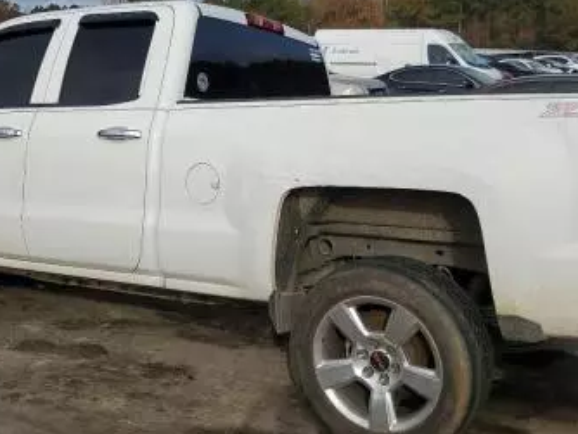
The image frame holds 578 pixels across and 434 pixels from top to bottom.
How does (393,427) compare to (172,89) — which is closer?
(393,427)

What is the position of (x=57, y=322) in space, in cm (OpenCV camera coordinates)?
(-147, 67, 630)

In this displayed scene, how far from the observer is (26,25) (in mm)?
5614

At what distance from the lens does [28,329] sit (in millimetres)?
6138

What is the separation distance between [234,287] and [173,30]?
140 cm

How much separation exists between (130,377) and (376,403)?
5.17 ft

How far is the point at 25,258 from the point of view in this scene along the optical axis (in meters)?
5.44

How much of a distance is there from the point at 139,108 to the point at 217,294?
1017 mm

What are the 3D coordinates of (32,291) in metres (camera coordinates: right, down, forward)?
(-1.86, 0.54, 7.14)

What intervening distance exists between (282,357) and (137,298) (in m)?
1.54

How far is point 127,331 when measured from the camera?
20.2 feet

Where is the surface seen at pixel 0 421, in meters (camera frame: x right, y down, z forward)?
(-1.35, 0.95, 4.60)

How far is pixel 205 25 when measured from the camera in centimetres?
526

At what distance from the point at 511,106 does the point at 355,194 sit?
854mm

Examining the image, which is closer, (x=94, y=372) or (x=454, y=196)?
(x=454, y=196)

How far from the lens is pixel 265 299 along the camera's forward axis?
4.64 m

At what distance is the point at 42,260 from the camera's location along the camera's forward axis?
5.35 meters

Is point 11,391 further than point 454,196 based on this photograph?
Yes

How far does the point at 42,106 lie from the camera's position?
536 cm

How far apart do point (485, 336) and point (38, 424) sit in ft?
6.75

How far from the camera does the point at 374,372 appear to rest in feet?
14.1
